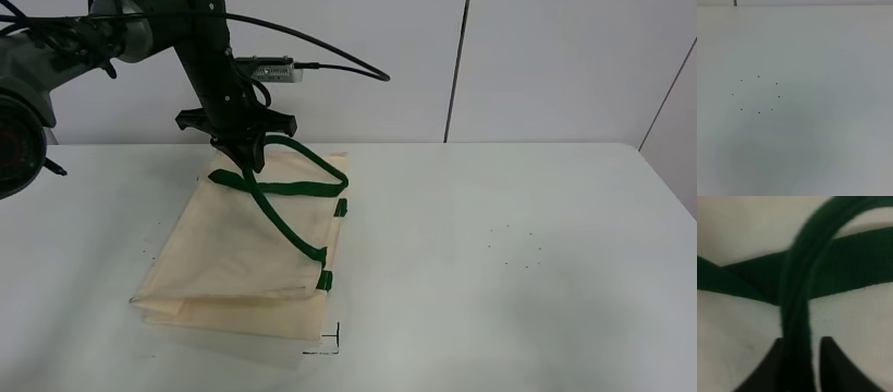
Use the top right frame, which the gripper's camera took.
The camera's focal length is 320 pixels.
sensor-to-table located at (816, 58) distance = 59.2 centimetres
the surface at (714, 41) vs the surface at (702, 126) farther = the surface at (714, 41)
nearer the camera, the surface at (844, 5) or the surface at (713, 195) = the surface at (713, 195)
range to the surface at (746, 113) = 48.9 centimetres
farther one between the surface at (888, 167) and the surface at (856, 40) = the surface at (856, 40)
